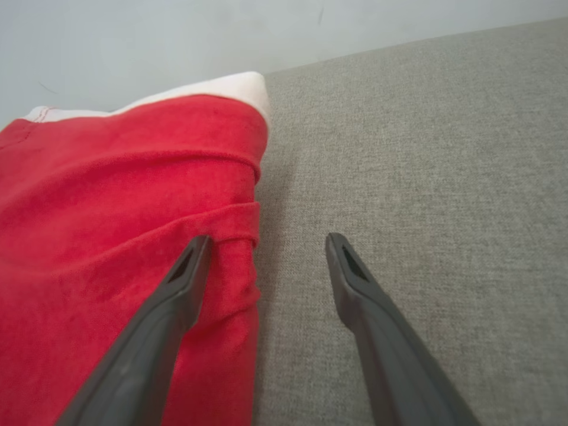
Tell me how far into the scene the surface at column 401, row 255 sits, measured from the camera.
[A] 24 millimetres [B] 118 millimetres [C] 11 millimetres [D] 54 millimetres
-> B
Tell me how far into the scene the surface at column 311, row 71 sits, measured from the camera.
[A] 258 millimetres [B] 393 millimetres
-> A
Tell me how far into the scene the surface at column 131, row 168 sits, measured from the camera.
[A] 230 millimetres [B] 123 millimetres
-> B
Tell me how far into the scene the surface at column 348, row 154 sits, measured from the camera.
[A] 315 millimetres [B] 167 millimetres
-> B
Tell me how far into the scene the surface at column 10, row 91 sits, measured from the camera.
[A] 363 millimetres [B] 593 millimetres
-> B
